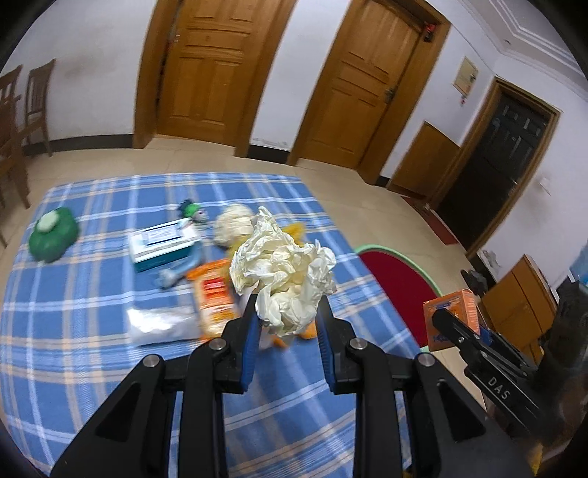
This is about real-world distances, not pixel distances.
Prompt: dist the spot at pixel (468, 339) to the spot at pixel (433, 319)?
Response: Roughly 4.3 cm.

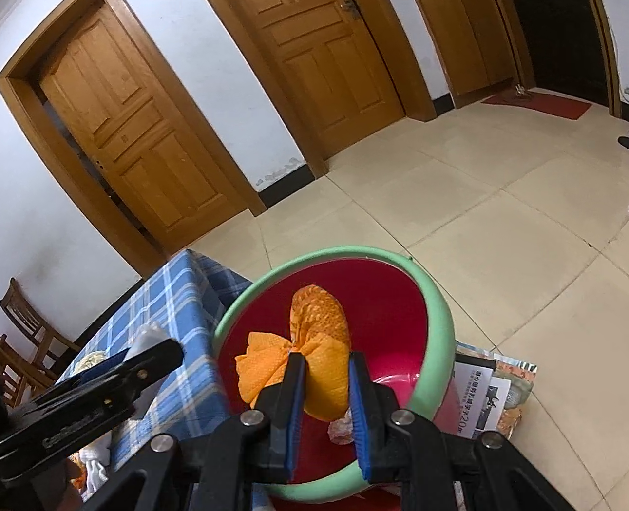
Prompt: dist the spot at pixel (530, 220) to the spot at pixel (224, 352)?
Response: Roughly 103.0 cm.

